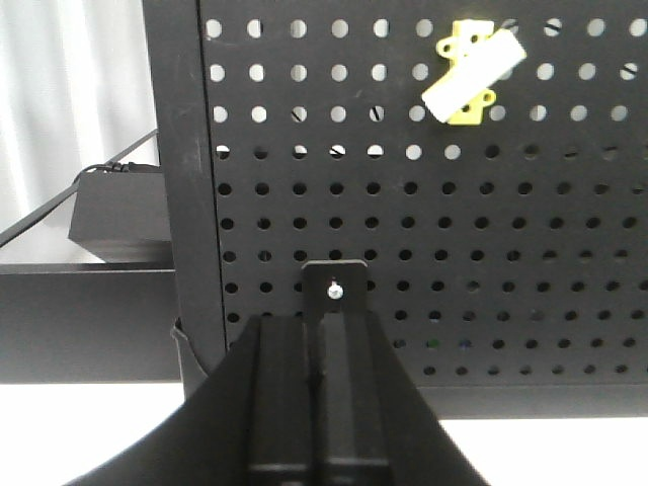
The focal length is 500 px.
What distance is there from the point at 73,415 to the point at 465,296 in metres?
0.21

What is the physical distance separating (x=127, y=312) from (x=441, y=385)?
16.9cm

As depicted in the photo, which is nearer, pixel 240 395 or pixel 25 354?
pixel 240 395

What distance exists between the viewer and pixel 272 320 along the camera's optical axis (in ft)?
0.34

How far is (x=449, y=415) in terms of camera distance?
25.9 centimetres

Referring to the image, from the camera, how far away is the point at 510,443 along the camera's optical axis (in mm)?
250

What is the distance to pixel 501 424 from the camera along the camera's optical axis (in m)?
0.26

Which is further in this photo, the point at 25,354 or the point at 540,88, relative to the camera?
the point at 25,354

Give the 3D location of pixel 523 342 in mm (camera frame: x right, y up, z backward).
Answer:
(102, -59, -242)

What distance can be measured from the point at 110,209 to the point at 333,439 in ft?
0.77

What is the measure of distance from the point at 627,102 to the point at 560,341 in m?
0.12

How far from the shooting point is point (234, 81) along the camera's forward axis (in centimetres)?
19.6

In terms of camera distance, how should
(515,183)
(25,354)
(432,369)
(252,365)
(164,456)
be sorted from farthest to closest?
(25,354) → (432,369) → (515,183) → (252,365) → (164,456)

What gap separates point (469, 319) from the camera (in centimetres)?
24.0

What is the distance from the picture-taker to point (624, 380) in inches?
9.88

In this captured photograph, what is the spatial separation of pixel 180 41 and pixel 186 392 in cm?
16.7

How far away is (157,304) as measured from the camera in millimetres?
268

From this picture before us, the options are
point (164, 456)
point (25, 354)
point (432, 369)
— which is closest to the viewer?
point (164, 456)

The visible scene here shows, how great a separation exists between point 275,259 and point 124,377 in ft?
0.43

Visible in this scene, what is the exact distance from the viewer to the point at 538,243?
222 mm

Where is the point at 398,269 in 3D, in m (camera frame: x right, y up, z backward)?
(0.039, -0.022, -0.228)

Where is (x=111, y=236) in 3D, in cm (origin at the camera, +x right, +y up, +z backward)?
(-10.7, -0.8, -26.7)

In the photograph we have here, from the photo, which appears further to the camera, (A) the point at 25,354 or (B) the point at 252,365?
(A) the point at 25,354
